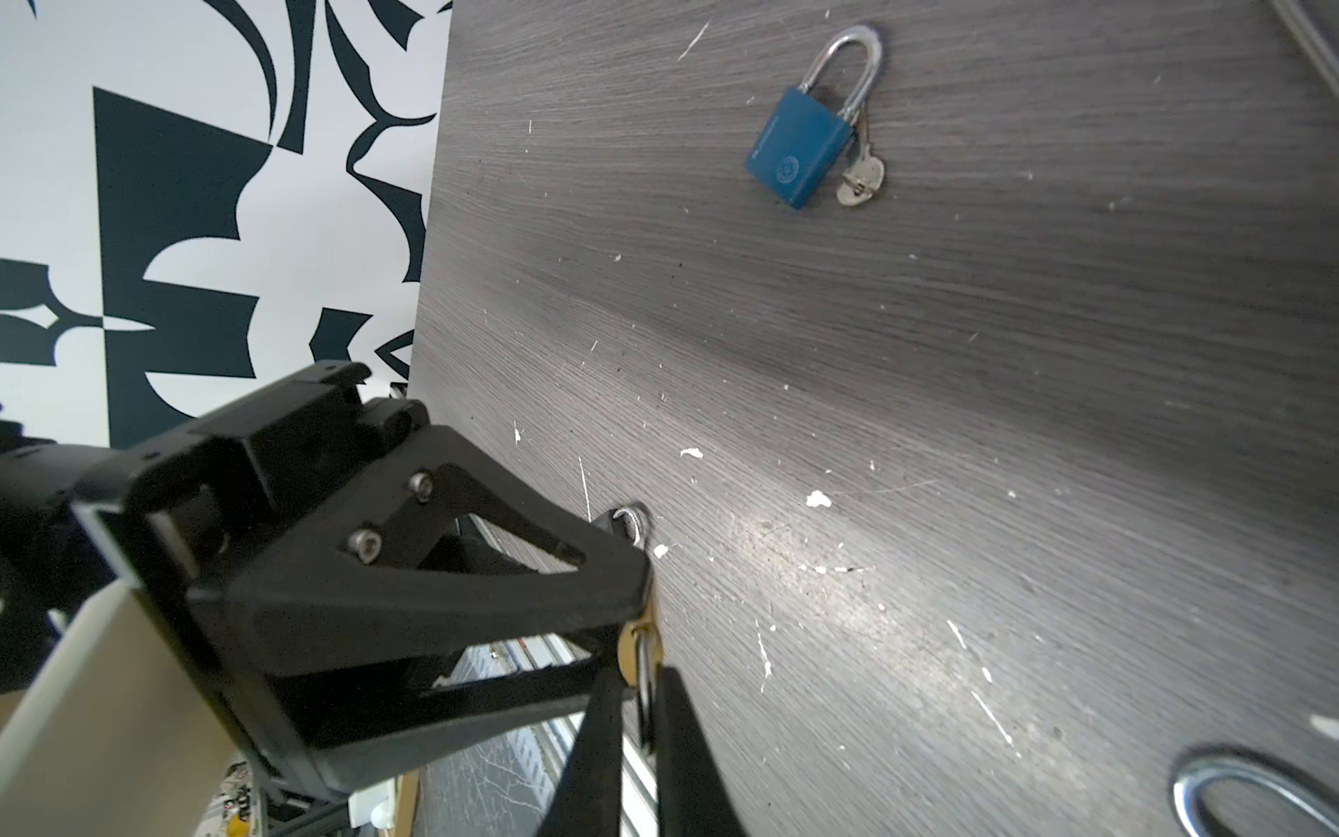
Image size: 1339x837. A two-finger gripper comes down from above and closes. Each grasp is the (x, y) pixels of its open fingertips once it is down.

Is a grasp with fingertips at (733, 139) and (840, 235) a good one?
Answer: Yes

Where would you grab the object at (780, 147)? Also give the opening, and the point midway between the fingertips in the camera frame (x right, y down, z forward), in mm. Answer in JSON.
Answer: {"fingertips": [[762, 214], [847, 83]], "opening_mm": 56, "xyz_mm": [72, -112, 209]}

